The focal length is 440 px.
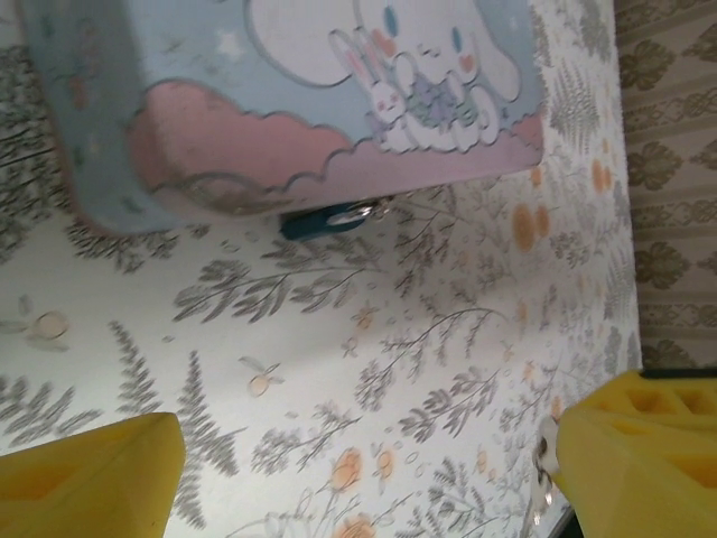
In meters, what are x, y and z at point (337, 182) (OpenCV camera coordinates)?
(-0.006, -0.021, 0.103)

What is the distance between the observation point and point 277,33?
9.2cm

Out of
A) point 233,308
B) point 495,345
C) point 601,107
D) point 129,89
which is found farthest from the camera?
point 601,107

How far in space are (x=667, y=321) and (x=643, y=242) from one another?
0.115 m

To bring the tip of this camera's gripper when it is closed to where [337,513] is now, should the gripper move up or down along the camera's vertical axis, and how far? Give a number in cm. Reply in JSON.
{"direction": "down", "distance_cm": 7.6}

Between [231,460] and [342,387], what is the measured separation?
0.059m

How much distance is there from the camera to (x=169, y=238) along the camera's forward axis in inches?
5.82

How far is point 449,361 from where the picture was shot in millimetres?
265

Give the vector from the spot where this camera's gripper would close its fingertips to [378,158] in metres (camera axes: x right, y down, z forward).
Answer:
(0.002, -0.063, 0.020)

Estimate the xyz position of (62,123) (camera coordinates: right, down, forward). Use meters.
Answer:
(-0.079, -0.038, 0.114)

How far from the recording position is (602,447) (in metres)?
0.078

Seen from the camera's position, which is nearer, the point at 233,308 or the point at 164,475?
the point at 164,475

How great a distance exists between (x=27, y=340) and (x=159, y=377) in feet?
0.127

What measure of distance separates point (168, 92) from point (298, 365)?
0.430ft

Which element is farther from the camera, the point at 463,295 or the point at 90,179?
the point at 463,295

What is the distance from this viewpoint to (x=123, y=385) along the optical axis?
0.136 meters

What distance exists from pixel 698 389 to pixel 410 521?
0.542 feet

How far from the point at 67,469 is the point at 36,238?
7.8 centimetres

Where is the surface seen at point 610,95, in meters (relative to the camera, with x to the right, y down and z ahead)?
(0.315, -0.221, 0.550)

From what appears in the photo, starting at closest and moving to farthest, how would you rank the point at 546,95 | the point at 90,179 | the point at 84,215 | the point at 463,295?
the point at 90,179 < the point at 84,215 < the point at 463,295 < the point at 546,95

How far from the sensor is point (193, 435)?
15.1cm

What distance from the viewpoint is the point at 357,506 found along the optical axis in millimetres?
205

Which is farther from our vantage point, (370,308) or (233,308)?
(370,308)

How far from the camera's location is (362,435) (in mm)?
209

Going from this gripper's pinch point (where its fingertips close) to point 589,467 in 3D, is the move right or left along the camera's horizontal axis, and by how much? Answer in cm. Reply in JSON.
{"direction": "right", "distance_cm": 4.2}

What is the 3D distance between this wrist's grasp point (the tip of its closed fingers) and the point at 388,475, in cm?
14.6

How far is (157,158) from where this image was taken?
0.076 meters
